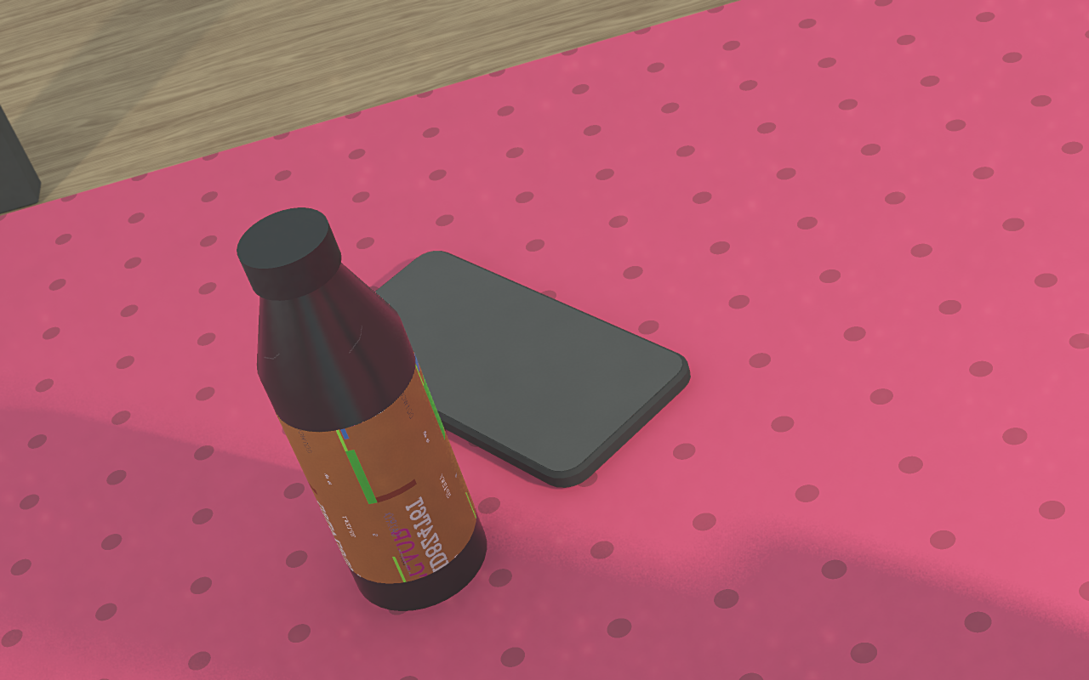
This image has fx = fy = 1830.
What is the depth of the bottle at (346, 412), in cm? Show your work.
Actual size ≈ 4.8 cm
Opposite edges: (288, 439), (423, 377)
Apparent size = √((423 − 288)² + (439 − 377)²) = 149 px
Distance from the camera = focal length × actual size ÷ apparent size = 1830 × 4.8 ÷ 149 = 59.0 cm
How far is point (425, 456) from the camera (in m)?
0.610
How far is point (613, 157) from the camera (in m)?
0.822
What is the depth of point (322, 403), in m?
0.580
